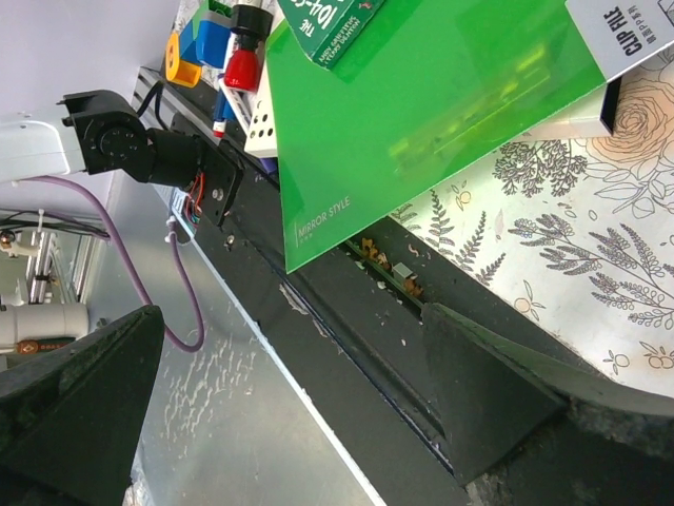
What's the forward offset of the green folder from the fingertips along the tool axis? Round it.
18 centimetres

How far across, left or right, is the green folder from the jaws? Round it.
Right: 10 centimetres

